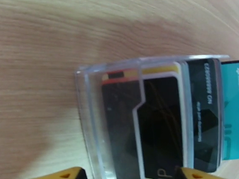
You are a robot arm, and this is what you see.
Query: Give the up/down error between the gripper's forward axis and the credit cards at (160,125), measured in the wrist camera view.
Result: Up by 1.7 cm.
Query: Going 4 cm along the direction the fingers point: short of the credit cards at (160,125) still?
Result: No.
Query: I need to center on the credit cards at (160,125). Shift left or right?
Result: Right.
